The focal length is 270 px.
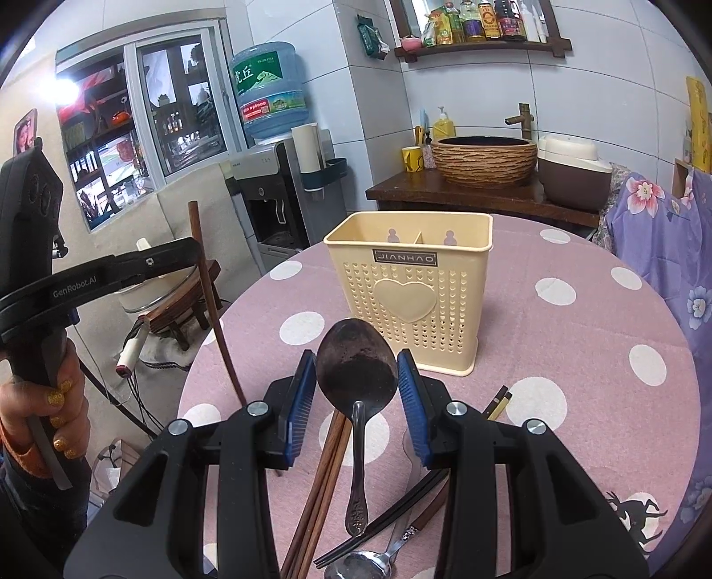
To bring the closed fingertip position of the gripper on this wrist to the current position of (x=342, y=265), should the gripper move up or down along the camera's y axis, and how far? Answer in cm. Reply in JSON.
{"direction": "up", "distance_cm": 5.7}

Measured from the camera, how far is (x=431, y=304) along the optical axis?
229 mm

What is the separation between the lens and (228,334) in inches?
16.14

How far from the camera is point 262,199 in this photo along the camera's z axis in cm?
104.4

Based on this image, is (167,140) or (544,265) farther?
(167,140)

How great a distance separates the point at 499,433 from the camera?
6.6cm

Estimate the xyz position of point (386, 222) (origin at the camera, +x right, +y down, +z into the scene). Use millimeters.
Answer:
(31, -67, 277)

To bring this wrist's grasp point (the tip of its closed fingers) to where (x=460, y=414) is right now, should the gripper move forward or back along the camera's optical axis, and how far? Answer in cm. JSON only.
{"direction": "back", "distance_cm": 5.6}

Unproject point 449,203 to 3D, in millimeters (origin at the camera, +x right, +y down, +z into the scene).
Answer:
(285, -261, 785)

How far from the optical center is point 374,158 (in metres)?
0.964

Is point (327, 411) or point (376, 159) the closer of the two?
point (327, 411)

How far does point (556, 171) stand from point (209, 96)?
1.326 metres

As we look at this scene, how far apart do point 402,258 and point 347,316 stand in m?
0.195

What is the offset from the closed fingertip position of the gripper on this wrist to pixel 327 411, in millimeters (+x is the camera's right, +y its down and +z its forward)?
(-32, 94, 138)

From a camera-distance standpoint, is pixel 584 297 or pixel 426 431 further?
pixel 584 297

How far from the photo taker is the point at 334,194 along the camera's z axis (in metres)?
1.065

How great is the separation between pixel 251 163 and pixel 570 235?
1.011 metres

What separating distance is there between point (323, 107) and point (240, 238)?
25.96 inches

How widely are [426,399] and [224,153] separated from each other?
1.242m

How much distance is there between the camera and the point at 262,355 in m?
0.357

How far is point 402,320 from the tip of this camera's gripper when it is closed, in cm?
13.5

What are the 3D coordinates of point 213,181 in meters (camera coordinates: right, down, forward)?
(-0.589, -0.439, 0.956)

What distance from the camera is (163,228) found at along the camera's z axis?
82.7cm

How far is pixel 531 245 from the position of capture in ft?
1.454

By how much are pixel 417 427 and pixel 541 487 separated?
0.150ft

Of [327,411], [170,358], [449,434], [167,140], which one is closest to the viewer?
[449,434]

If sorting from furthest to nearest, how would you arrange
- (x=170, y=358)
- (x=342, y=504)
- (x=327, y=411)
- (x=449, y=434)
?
(x=170, y=358)
(x=327, y=411)
(x=342, y=504)
(x=449, y=434)
